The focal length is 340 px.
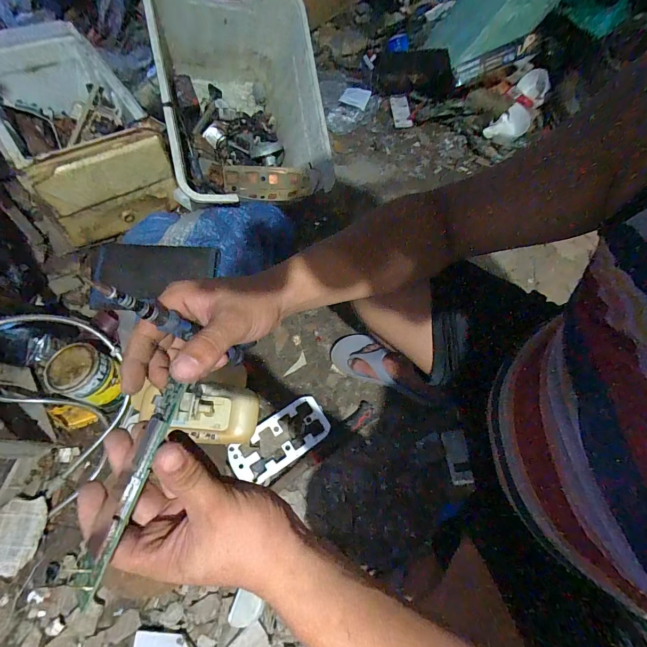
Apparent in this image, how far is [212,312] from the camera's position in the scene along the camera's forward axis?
24.6cm

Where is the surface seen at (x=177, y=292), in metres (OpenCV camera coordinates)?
(-0.109, -0.023, 0.256)

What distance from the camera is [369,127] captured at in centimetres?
120.7

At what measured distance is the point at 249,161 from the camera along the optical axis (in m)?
0.893

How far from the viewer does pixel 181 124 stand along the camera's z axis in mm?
777

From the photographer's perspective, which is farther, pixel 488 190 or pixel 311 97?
pixel 488 190

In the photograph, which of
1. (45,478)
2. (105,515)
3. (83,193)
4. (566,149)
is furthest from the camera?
(566,149)

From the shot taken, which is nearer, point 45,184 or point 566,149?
point 45,184

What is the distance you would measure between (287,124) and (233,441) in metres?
0.769

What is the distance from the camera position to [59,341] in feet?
2.697

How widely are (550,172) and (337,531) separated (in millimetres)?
1294

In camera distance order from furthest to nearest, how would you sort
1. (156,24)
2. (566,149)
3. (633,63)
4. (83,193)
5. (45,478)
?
(566,149) → (633,63) → (83,193) → (45,478) → (156,24)

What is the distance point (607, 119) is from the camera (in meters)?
1.088

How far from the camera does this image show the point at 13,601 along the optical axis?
62.8 centimetres

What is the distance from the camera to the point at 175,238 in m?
0.694

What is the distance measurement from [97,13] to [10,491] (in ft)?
5.334

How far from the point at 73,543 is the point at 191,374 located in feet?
2.393

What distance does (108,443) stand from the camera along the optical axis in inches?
9.02

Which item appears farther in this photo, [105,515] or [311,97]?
[311,97]

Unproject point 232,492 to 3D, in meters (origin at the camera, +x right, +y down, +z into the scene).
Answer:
(-0.057, 0.106, 0.217)

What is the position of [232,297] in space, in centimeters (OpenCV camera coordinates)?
(-6.7, -1.9, 25.3)

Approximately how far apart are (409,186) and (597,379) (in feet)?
3.093

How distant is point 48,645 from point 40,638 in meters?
0.020
